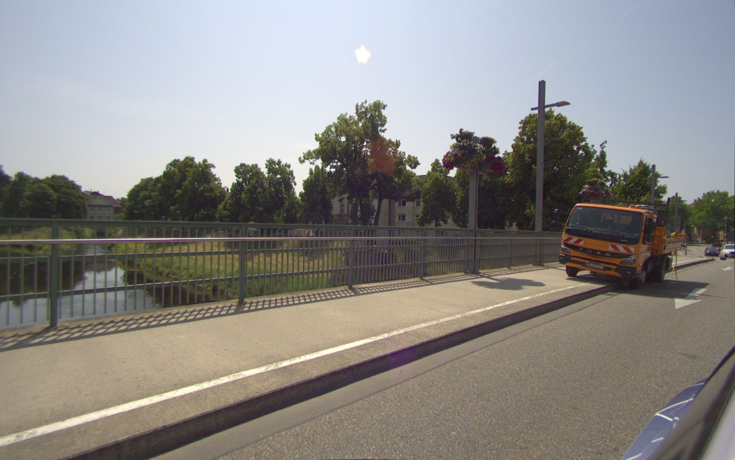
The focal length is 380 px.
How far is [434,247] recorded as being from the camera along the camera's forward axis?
399 inches

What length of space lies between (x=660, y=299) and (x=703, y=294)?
190 centimetres

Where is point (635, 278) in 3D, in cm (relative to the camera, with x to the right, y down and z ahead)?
(747, 140, 1041)

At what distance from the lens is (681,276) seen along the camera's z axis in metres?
13.9

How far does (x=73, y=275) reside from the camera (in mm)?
4780

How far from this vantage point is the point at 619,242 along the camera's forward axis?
10160 millimetres

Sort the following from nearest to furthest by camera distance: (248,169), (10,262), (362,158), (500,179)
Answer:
1. (10,262)
2. (500,179)
3. (362,158)
4. (248,169)

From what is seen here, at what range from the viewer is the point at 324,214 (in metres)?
66.7

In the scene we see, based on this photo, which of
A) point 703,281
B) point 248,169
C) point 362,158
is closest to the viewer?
point 703,281

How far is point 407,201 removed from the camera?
7155cm

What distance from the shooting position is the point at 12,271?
4.40 metres

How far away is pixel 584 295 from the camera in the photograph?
859 cm

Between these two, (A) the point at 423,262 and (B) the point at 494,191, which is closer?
(A) the point at 423,262

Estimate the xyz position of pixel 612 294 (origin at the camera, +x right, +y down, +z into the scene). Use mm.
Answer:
(6005, 1598, 9130)

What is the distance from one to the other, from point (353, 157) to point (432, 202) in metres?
12.9

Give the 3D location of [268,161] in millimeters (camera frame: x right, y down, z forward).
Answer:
(-18479, -12033, 74831)

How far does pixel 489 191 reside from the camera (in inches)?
1909

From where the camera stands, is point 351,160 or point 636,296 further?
point 351,160

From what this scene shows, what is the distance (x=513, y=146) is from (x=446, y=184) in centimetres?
1100

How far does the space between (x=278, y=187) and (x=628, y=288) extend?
229 feet

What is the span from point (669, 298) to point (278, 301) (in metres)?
30.7

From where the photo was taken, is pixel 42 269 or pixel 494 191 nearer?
pixel 42 269

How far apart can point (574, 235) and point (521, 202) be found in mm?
34912
